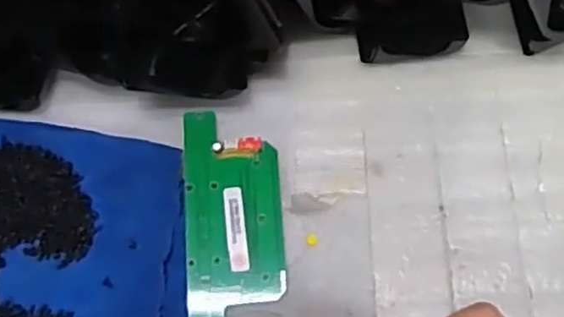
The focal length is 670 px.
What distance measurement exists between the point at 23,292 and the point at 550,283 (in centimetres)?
29.0

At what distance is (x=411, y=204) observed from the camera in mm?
388

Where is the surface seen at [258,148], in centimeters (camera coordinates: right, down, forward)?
(-1.3, -0.6, 40.2)

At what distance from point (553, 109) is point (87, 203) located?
0.935 feet

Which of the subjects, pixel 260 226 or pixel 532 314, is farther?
pixel 260 226

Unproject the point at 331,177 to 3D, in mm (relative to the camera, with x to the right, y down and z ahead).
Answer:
(30, 11, 402)

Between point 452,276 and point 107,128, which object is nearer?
point 452,276

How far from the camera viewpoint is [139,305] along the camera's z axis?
371 mm

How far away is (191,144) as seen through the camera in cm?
40.7

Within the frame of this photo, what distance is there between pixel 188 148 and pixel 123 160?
3.9 centimetres

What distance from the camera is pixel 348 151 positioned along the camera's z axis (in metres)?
0.407

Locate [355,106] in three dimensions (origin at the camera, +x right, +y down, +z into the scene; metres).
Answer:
(0.046, -0.033, 0.418)

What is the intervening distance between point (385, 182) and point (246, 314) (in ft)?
0.363

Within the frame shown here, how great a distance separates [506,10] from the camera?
0.437 m

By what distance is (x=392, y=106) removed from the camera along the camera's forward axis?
41.5 cm

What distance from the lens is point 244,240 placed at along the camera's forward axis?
0.385 m

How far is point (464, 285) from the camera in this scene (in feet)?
1.196

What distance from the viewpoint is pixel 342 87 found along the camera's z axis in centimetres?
42.4

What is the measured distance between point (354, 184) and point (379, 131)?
38mm

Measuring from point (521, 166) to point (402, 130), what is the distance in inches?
2.97
